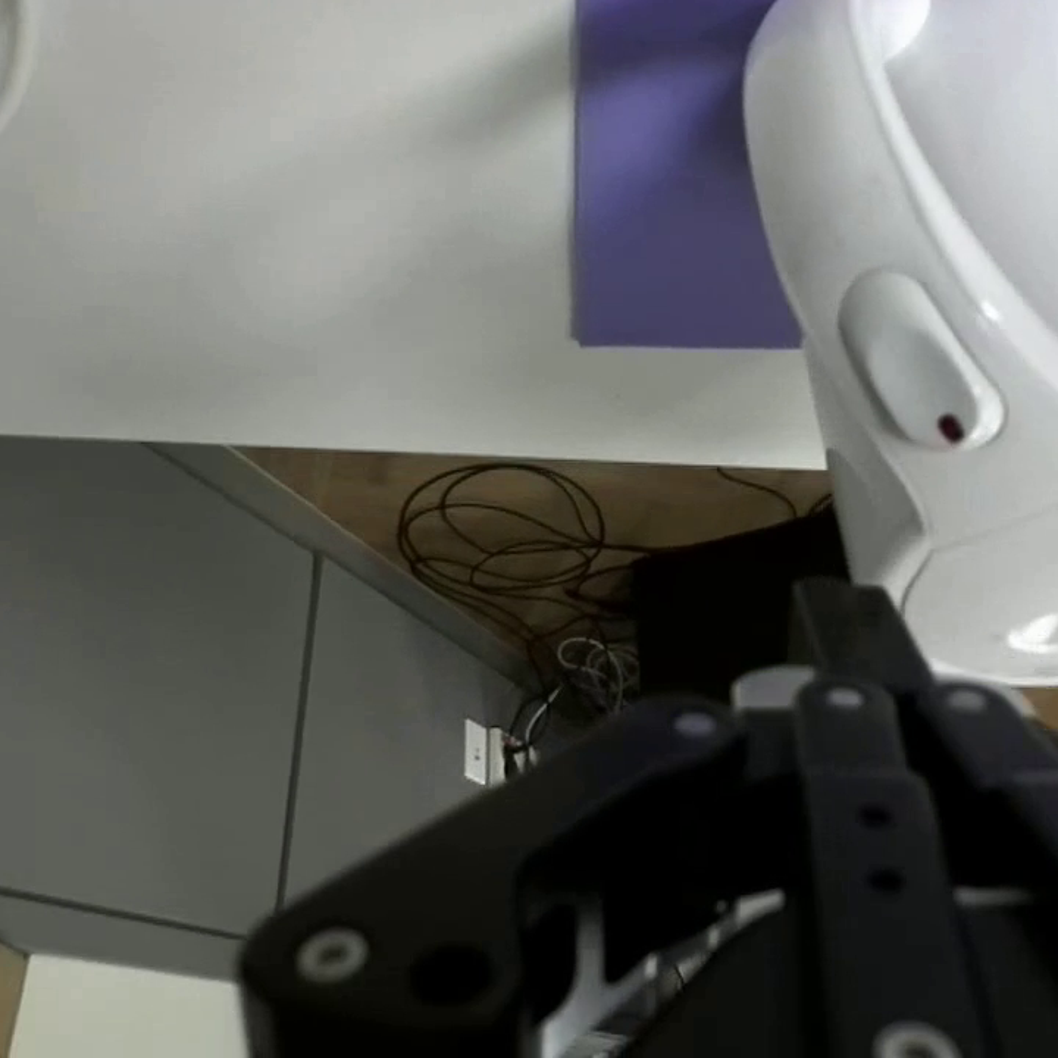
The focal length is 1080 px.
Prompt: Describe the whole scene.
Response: A white tabletop holds a flat purple sheet, with a glossy white object with an oval, red-marked part at the right and a black gripper in the lower right. Beyond the table edge, coiled black cables and some white ones lie on a brown floor beside a black object. Grey panels with a white outlet plate fill the lower left.

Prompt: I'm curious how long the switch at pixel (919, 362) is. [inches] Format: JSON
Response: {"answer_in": 1.4}

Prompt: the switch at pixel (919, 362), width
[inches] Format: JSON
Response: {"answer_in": 0.7}

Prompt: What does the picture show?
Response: A black gripper is next to a glossy white appliance-like object at a white tabletop, with a purple sheet on the table and cables on the floor below.

